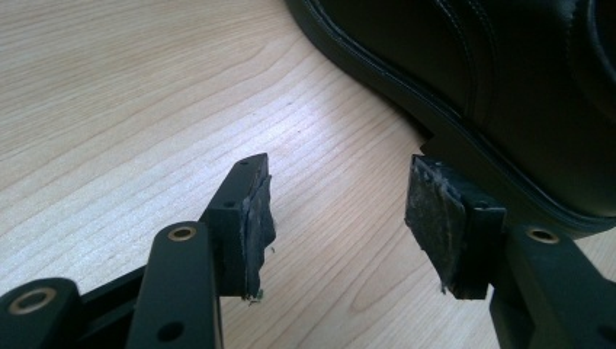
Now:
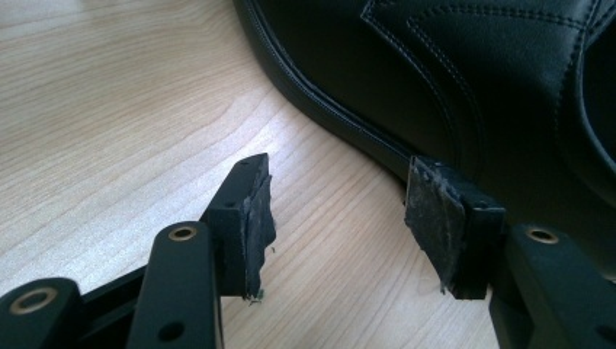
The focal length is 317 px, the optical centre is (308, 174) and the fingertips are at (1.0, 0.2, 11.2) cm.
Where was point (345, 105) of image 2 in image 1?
[368, 48]
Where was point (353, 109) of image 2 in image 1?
[376, 52]
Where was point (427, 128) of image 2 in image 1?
[446, 64]
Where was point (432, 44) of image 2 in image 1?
out of view
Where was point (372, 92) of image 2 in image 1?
[396, 33]
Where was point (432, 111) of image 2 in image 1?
[451, 45]
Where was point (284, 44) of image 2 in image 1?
out of view
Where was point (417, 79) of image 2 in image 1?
[439, 13]
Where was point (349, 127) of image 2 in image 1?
[373, 71]
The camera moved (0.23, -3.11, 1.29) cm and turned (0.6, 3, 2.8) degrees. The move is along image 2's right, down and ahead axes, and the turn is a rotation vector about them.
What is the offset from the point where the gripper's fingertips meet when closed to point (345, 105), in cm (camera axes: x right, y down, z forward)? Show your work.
In image 1: (368, 48)
Lens distortion: small
Without the rotation = (368, 48) rotated by (-0.6, -3, -2.8) degrees = (345, 50)
Shift in y = 50 - 105 = -55 px
Pixels from centre = 50 - 174 = -124 px
Depth = (focal length · move down - pixels from centre · move ahead) / shift = (317 · (-3.11) - (-124) · 1.29) / (-55) = (-985.87 - (-159.96)) / (-55) = -825.91 / (-55) = 15.0 cm
Right of the camera = (x - centre x) · depth / focal length = (345 - 308) · 15.0 / 317 = 1.8 cm
Down from the camera = (y - centre y) · depth / focal length = (105 - 174) · 15.0 / 317 = -3.3 cm
From the fingertips = (right, down, depth) - fingertips = (1.8, -3.3, 15.0) - (1.0, 0.2, 11.2) = (0.8, -3.5, 3.8) cm
Between the fingers? no
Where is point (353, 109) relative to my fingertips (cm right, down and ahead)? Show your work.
In image 1: (376, 52)
Lens distortion: small
Without the rotation = (376, 52) rotated by (-0.6, -3, -2.8) degrees = (353, 54)
Shift in y = 54 - 109 = -55 px
Pixels from centre = 54 - 174 = -120 px
Depth = (focal length · move down - pixels from centre · move ahead) / shift = (317 · (-3.11) - (-120) · 1.29) / (-55) = (-985.87 - (-154.8)) / (-55) = -831.07 / (-55) = 15.1 cm
Right of the camera = (x - centre x) · depth / focal length = (353 - 308) · 15.1 / 317 = 2.1 cm
Down from the camera = (y - centre y) · depth / focal length = (109 - 174) · 15.1 / 317 = -3.1 cm
From the fingertips = (right, down, depth) - fingertips = (2.1, -3.1, 15.1) - (1.0, 0.2, 11.2) = (1.1, -3.3, 3.9) cm
Between the fingers? no
